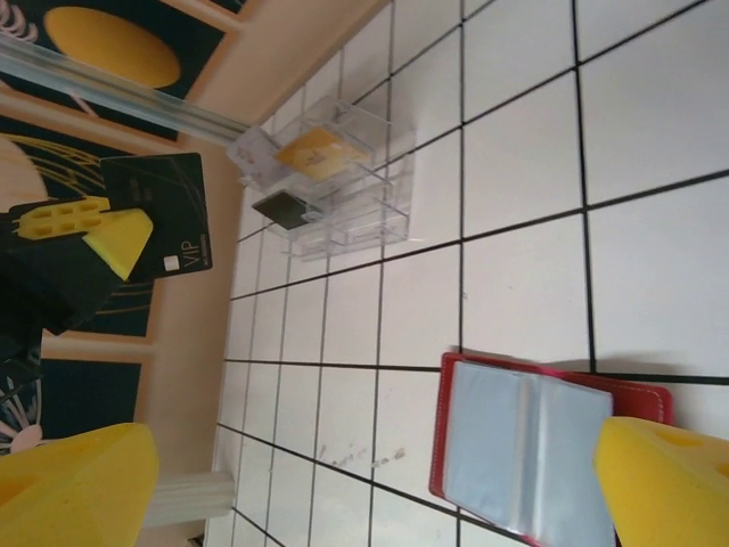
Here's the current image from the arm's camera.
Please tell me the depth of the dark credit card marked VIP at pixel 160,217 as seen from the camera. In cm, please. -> I'd estimate 27.5 centimetres.
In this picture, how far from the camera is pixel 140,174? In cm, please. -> It's 25.7 centimetres away.
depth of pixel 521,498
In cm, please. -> Maybe 26.7 centimetres.
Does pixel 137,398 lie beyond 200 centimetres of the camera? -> no
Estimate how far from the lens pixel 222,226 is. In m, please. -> It's 0.837 metres away.
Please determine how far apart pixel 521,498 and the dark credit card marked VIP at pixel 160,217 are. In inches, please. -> 10.9 inches
